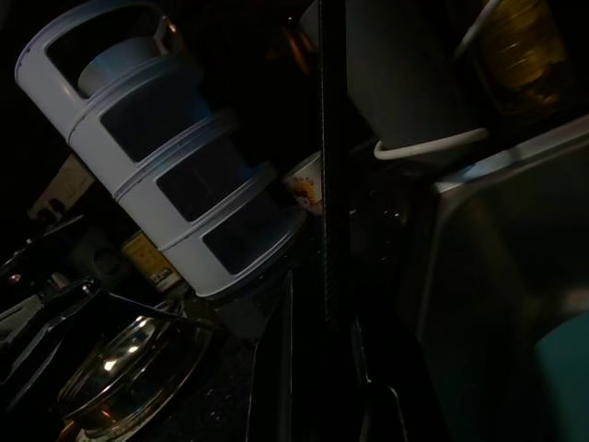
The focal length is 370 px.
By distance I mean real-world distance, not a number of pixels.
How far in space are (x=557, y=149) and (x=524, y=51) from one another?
0.120 meters

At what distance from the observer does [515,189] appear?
15.77 inches

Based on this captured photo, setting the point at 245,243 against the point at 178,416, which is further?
the point at 245,243

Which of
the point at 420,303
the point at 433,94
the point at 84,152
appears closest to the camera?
the point at 420,303

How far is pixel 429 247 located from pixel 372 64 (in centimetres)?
21.3

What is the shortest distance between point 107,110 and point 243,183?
0.203 m

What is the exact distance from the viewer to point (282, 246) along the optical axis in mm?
556

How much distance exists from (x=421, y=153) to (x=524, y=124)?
11.6 cm

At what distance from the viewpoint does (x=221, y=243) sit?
0.541 meters

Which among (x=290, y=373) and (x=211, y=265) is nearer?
(x=290, y=373)

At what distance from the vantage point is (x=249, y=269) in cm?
54.4

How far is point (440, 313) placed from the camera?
32.3cm

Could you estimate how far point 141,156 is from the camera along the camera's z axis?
513 millimetres

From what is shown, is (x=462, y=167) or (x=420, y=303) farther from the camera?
(x=462, y=167)

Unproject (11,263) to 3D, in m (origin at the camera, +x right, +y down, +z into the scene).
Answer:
(-0.538, 0.098, 0.702)

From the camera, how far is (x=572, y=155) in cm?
37.8

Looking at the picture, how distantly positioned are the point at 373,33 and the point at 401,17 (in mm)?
34

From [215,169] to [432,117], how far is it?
0.298 meters

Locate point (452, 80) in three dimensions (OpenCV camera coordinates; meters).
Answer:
(0.180, -0.153, 0.435)

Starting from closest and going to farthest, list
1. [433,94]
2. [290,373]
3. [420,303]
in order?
[290,373] < [420,303] < [433,94]

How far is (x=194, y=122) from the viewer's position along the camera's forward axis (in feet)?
1.759

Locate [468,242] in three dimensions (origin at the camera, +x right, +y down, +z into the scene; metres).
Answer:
(0.184, 0.032, 0.399)

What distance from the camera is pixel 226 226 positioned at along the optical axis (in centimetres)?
54.1
